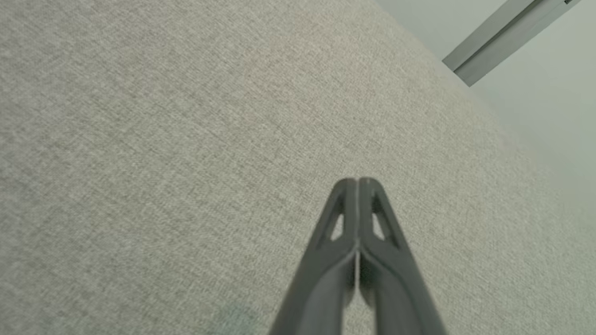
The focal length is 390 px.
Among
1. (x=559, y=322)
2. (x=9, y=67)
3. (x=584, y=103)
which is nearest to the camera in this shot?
(x=9, y=67)

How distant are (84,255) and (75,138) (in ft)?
0.15

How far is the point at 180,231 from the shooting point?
15.5cm

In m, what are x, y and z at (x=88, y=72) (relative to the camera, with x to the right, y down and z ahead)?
(-0.085, -0.040, 0.169)

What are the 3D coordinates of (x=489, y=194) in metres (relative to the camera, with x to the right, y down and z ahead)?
(0.147, 0.020, 0.280)

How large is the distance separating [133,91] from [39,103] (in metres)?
0.03

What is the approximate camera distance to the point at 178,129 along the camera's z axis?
17.5cm

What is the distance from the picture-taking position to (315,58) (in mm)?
252

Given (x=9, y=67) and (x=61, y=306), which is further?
(x=9, y=67)

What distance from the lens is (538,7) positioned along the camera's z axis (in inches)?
22.81

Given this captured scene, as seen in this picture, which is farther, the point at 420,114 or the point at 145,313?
the point at 420,114

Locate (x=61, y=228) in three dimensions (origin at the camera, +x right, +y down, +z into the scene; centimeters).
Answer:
(-7.8, 2.0, 13.7)

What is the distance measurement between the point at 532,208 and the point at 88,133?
12.63 inches

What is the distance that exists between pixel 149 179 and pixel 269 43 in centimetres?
11.9

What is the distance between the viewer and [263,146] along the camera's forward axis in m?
0.19

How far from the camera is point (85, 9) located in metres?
0.18

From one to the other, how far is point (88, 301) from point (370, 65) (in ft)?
0.76

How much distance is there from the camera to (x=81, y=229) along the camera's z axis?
14.0cm

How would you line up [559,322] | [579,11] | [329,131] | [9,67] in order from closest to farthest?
[9,67] → [329,131] → [559,322] → [579,11]

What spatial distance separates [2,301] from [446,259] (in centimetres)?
20.0

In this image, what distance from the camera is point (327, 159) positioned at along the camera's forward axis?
21.0 centimetres

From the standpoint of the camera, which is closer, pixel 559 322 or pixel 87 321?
pixel 87 321

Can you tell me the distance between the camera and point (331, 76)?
0.825 feet
